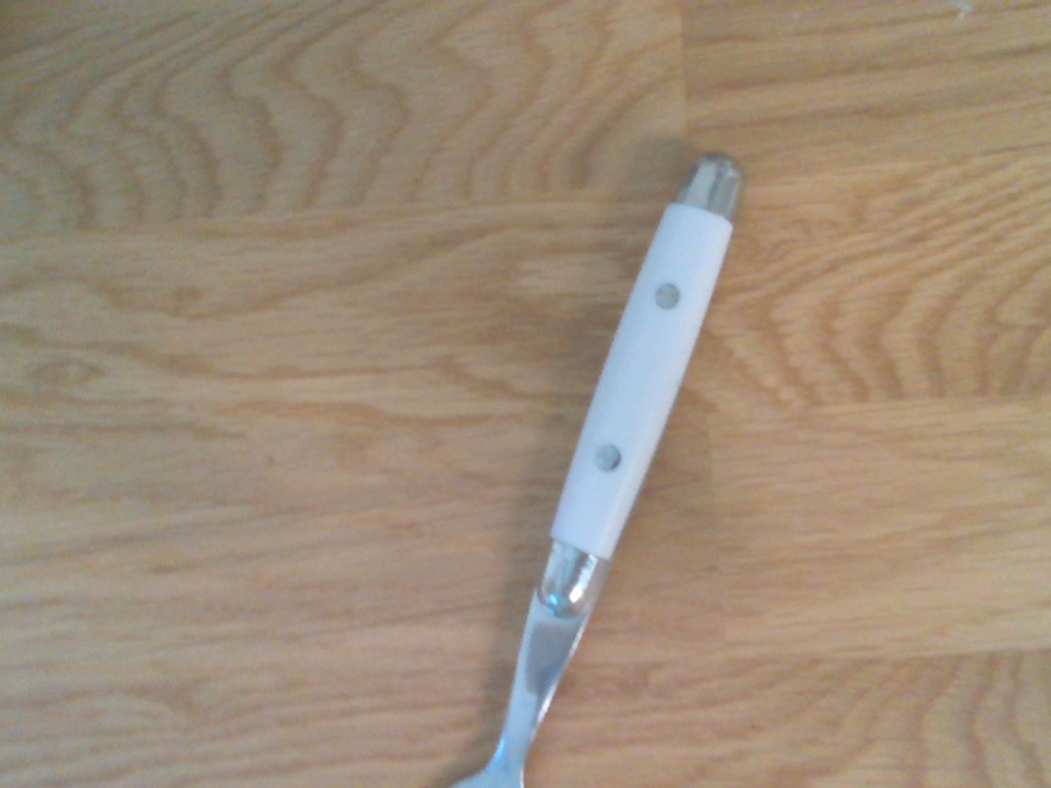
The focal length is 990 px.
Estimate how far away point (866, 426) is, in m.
0.21
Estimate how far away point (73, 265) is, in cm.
24.2
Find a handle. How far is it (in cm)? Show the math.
Location: (659, 329)
Opposite edges: (580, 548), (701, 209)
Apparent span = √((701 − 580)² + (548 − 209)²) = 360 px
True span ≈ 7.5 cm
Distance from the camera = focal length × true span / apparent span = 990 × 7.5 / 360 = 20.6 cm
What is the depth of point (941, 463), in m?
0.21
